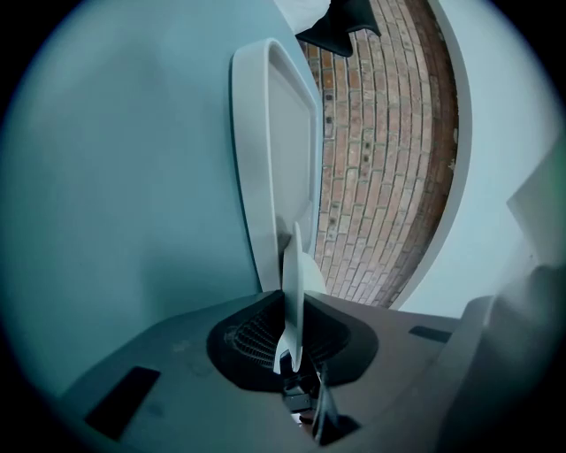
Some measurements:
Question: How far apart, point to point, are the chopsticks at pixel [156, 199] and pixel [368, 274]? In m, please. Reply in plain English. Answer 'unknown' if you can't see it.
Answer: unknown

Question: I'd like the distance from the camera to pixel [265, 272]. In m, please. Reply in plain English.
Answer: It's about 0.133 metres away.

